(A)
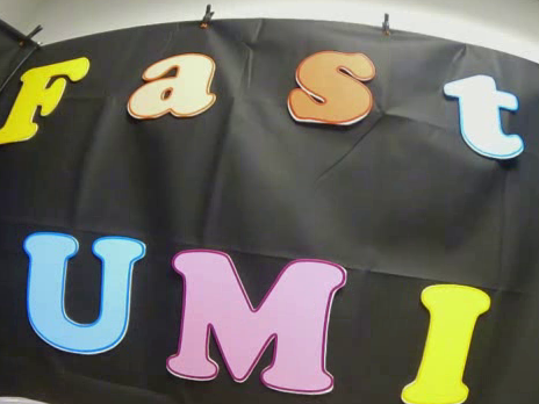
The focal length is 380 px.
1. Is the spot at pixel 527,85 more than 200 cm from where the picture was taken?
No
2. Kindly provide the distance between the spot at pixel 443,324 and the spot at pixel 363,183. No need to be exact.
My estimate is 44 cm.
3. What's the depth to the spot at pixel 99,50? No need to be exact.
That's 123 cm.
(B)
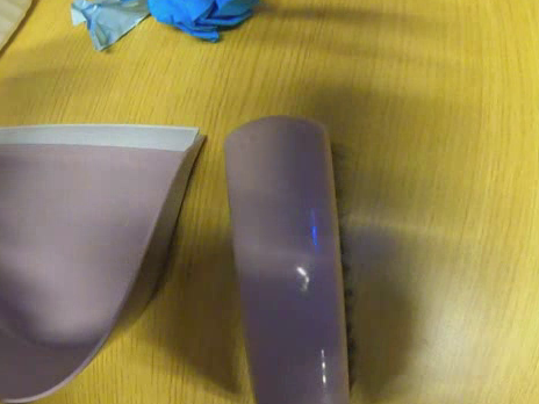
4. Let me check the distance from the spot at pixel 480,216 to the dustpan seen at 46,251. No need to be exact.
Looks like 23 cm.
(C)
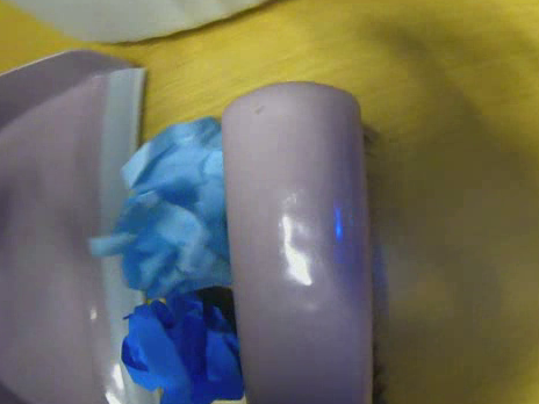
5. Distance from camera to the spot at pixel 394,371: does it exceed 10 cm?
Yes
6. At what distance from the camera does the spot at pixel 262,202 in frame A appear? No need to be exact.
I'd say 92 cm.
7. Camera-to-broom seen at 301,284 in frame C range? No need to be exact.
I'd estimate 8 cm.
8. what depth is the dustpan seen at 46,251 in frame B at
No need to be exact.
Roughly 19 cm from the viewpoint.
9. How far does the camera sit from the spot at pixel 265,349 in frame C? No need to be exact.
Maybe 9 cm.
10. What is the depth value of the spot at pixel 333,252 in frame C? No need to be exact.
Roughly 9 cm.
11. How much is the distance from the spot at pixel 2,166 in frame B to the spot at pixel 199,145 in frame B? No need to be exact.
The distance is about 15 cm.
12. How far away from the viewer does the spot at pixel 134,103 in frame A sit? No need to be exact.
Looks like 109 cm.
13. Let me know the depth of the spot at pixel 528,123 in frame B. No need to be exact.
15 cm.
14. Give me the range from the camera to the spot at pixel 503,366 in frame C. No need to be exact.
Somewhere near 14 cm.
